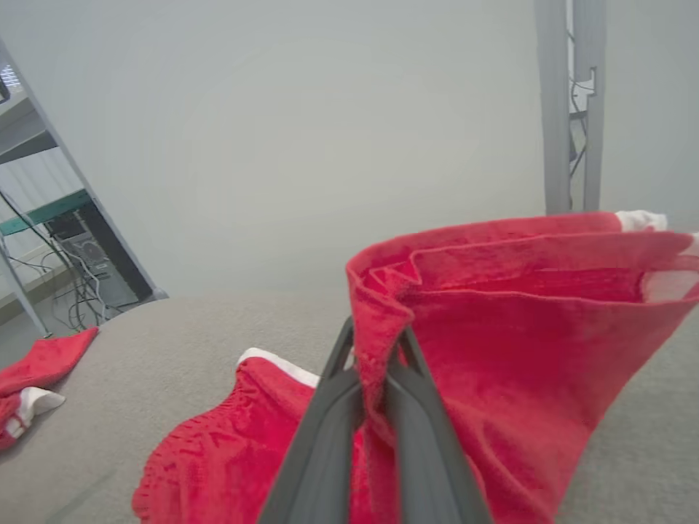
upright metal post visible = yes
